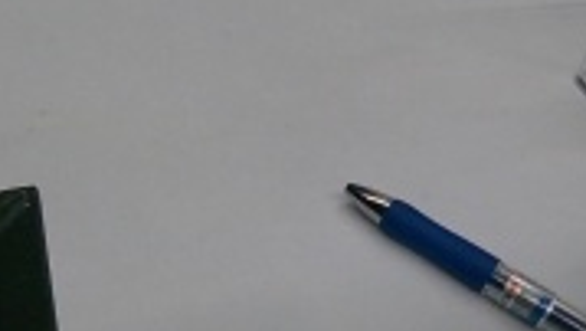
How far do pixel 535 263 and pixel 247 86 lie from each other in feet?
0.41

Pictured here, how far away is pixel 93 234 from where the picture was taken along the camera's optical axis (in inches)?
8.69

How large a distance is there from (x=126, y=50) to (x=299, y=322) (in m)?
0.13

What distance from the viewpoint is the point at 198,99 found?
265 millimetres

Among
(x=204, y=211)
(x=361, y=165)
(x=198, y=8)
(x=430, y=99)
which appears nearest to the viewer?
(x=204, y=211)

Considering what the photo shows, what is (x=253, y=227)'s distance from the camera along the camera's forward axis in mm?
229

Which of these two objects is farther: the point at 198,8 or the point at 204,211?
the point at 198,8

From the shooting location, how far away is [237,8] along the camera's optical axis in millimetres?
306

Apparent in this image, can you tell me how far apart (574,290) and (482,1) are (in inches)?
6.32

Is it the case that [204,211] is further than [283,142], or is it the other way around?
[283,142]

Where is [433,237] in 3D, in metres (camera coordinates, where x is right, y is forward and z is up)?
(0.045, 0.223, -0.023)

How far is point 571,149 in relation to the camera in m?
0.27

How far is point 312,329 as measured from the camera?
206 millimetres

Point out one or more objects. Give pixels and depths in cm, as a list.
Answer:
- pen [443,244]: 22.2 cm

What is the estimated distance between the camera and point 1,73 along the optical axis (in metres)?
0.26

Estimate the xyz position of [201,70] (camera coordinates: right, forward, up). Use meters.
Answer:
(-0.034, 0.277, 0.036)

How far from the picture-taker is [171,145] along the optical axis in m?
0.25

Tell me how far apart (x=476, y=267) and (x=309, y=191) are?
0.202 ft
